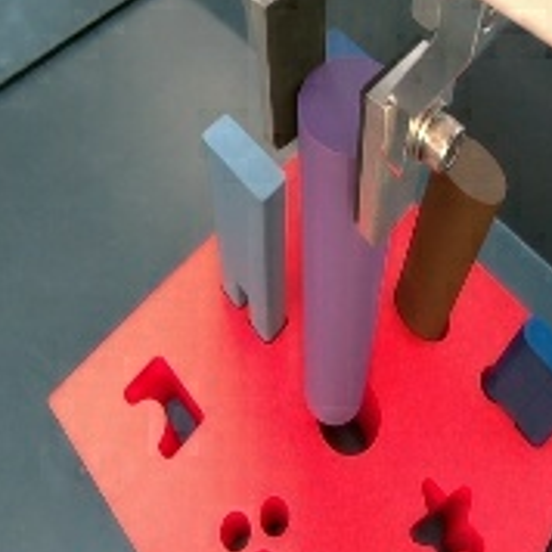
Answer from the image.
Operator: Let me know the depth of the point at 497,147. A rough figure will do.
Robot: The point at 497,147 sits about 36 cm away.
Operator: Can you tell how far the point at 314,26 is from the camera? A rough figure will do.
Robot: I'd say 14 cm.
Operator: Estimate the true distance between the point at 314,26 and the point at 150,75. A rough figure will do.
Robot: ~35 cm
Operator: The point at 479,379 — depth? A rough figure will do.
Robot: About 27 cm.
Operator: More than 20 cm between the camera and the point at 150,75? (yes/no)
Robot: Yes.
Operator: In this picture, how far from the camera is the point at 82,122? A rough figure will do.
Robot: Approximately 43 cm.
